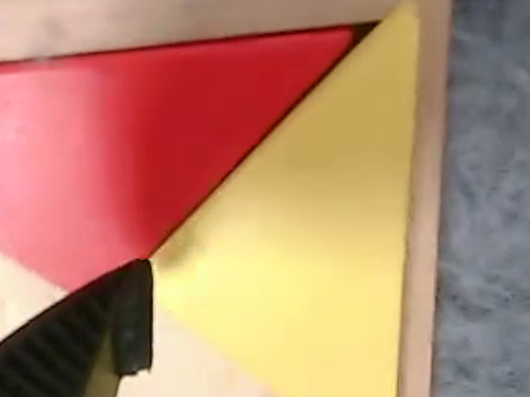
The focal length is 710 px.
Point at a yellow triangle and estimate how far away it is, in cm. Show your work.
Position in the image: (283, 271)
Opposite edges: (180, 228), (406, 242)
Size in the image = √((406 − 180)² + (242 − 228)²) = 226 px
Physical size ≈ 4.1 cm
Depth = focal length × physical size ÷ size in the image = 710 × 4.1 ÷ 226 = 12.9 cm
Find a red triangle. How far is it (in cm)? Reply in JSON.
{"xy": [68, 161], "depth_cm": 12.2}
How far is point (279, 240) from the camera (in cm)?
12.8
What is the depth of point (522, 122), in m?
0.13
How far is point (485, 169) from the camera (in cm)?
13.3
